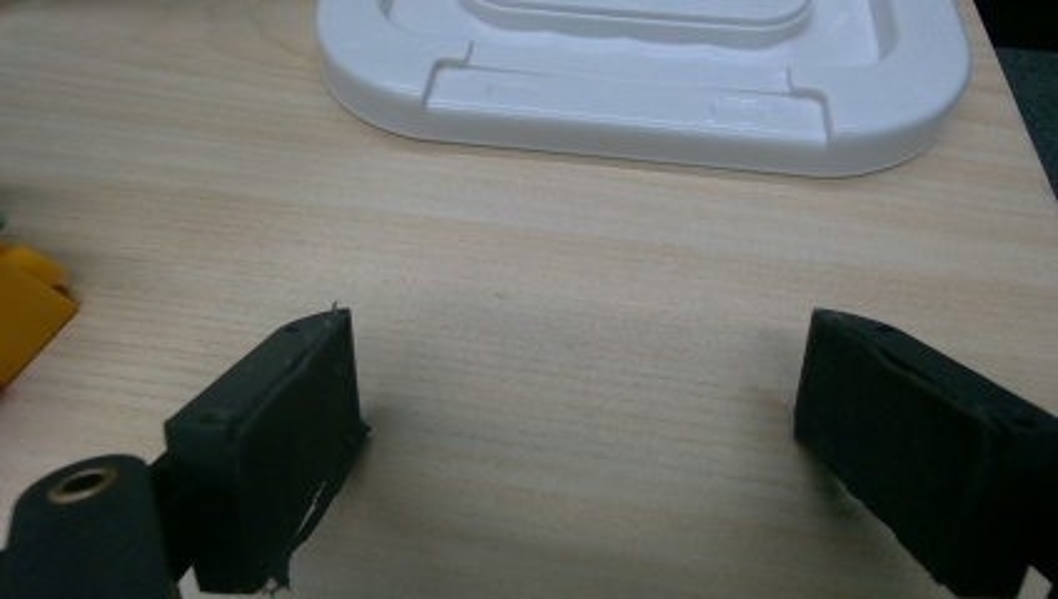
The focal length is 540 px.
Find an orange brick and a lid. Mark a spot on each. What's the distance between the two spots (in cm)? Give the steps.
Orange brick: at (26, 310), depth: about 10.3 cm
Lid: at (650, 76), depth: about 13.9 cm
Difference in the image plane: about 14.0 cm
Depth difference = 13.9 - 10.3 = 3.6 cm
Total distance = sqrt(difference in the image plane^2 + depth difference^2) = sqrt(14.0^2 + 3.6^2) = 14.5 cm
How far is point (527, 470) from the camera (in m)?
0.10
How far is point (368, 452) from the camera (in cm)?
9.8
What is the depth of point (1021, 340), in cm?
10.8
